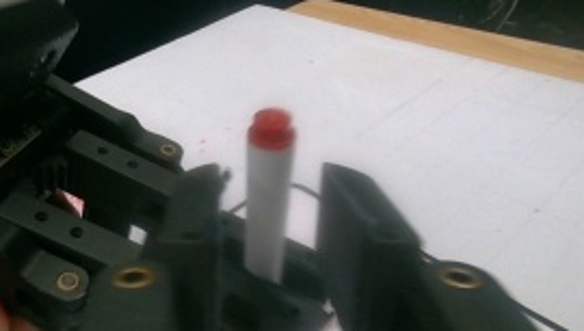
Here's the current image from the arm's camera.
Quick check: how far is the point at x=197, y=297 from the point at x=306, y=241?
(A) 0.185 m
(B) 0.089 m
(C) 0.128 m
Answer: (A) 0.185 m
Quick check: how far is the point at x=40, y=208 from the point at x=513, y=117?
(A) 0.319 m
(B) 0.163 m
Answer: (A) 0.319 m
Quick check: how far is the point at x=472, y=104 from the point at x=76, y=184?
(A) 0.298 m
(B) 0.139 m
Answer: (A) 0.298 m
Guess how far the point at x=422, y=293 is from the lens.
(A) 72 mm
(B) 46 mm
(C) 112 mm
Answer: (A) 72 mm
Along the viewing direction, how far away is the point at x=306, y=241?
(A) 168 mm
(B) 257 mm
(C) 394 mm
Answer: (B) 257 mm
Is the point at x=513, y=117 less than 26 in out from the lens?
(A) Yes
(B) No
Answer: (A) Yes
